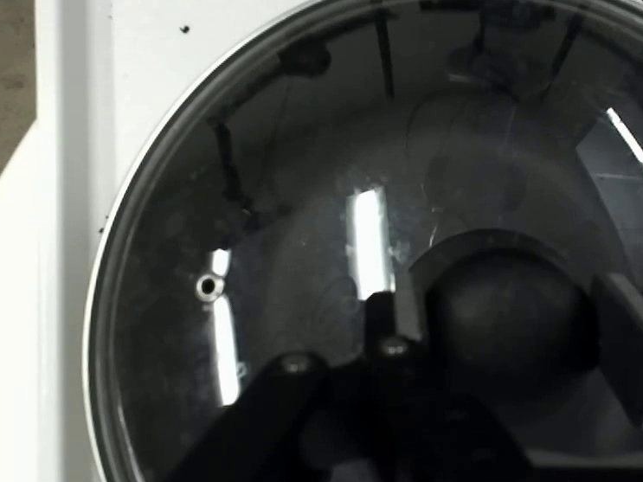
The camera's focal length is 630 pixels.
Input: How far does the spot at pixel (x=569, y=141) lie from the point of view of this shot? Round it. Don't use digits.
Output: Eight inches.
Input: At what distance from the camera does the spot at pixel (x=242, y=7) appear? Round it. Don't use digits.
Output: Fourteen inches.
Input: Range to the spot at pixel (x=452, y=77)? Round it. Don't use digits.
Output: Nine inches.
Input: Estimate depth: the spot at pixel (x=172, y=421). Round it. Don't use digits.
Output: Eight inches.
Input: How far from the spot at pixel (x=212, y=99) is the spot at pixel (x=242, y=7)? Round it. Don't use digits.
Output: Six inches.
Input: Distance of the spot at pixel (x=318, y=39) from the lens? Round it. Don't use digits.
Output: Eight inches.
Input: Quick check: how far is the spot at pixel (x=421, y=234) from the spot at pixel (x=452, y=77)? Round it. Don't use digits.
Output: Two inches.
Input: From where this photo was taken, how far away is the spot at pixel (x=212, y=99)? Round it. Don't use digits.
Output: Eight inches.
